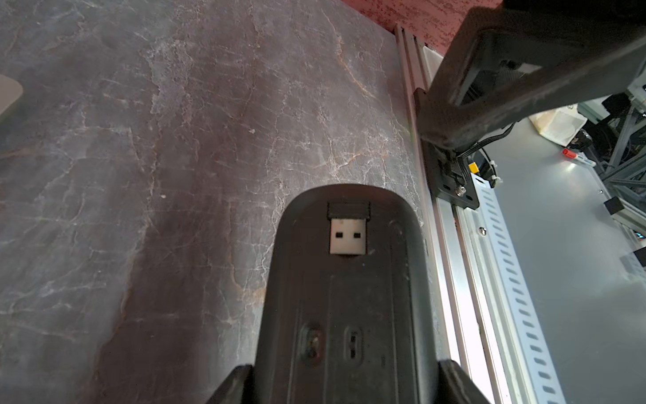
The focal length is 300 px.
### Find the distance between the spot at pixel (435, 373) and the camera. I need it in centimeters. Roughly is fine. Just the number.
8

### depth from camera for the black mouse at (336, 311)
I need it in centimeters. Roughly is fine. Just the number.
9

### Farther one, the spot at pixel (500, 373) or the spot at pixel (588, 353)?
spot at pixel (588, 353)

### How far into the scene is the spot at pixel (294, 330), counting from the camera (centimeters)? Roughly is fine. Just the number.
9

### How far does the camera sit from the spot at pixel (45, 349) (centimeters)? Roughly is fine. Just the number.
14

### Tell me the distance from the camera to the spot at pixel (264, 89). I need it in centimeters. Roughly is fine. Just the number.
30

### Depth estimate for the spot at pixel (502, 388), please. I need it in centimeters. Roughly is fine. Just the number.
23

